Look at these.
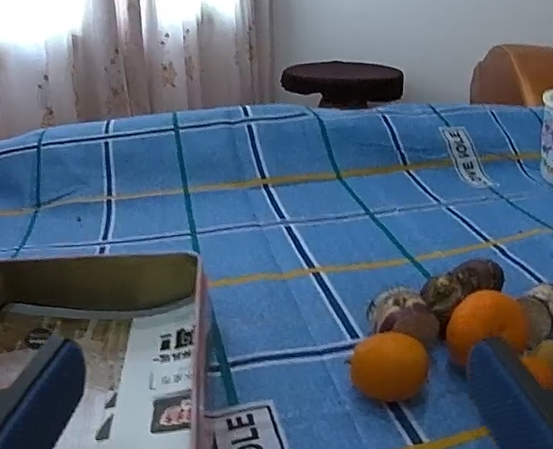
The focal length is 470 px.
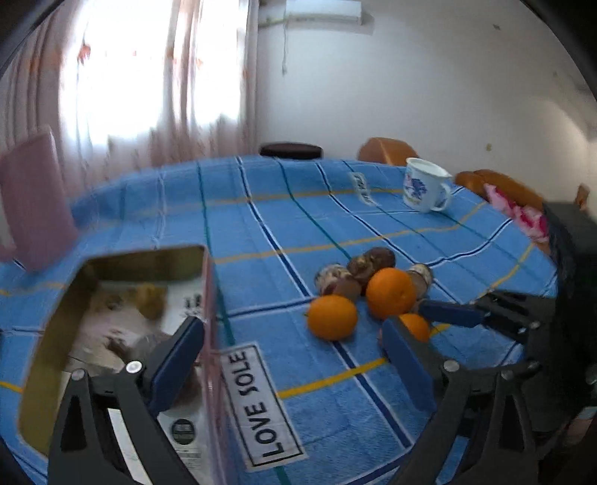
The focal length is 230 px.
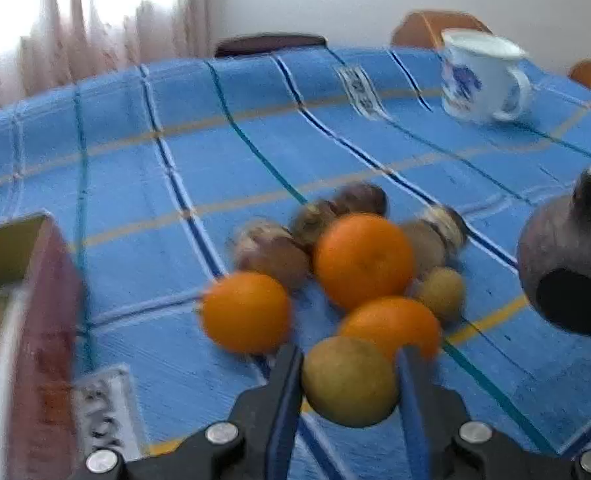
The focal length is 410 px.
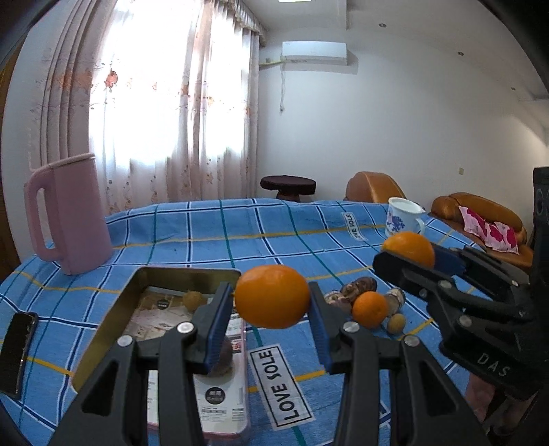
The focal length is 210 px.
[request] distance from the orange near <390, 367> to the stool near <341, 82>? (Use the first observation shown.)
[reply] 196.8 centimetres
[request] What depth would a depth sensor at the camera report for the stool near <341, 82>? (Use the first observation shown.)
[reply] 202.6 centimetres
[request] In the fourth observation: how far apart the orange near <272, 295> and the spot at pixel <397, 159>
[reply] 273.3 centimetres
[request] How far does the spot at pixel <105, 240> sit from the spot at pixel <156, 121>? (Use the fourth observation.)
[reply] 105.0 centimetres
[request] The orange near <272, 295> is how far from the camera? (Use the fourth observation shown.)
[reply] 9.5 centimetres
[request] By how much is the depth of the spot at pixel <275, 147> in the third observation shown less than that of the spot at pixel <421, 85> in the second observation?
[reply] 130.0 centimetres
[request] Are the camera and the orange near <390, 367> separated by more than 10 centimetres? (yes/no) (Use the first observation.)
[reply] yes
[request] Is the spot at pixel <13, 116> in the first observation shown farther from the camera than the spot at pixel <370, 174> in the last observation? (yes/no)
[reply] no
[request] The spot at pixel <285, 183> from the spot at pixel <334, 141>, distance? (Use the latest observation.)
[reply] 88.1 centimetres
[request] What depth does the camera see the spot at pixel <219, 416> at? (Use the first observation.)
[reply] 21.5 centimetres
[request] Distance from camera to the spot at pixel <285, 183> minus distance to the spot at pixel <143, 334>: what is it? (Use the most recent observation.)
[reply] 191.9 centimetres
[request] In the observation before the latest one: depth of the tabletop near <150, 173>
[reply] 32.4 centimetres
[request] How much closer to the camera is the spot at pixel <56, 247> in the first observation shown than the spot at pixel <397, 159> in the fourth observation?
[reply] 174.4 centimetres
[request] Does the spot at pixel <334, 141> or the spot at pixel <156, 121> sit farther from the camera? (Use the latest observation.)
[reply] the spot at pixel <334, 141>
